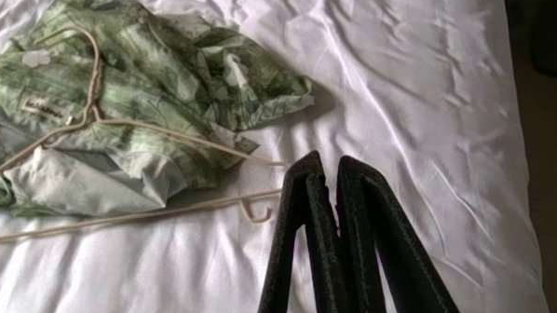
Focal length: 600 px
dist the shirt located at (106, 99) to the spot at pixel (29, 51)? 10.0 centimeters.
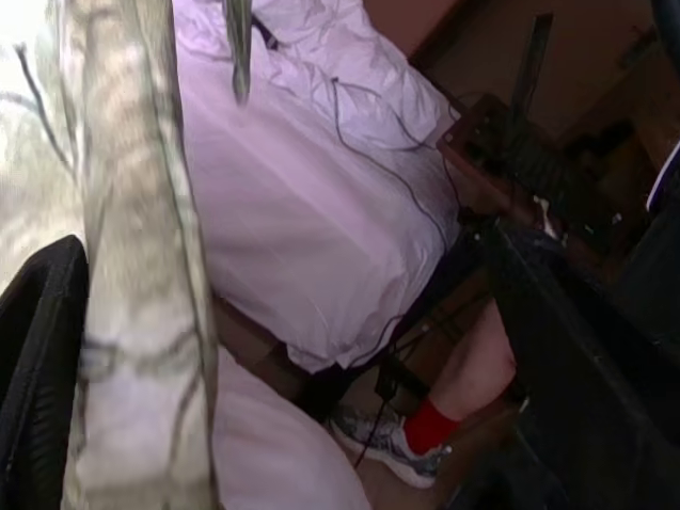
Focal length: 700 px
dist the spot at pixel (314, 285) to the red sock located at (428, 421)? 52.8 centimeters.
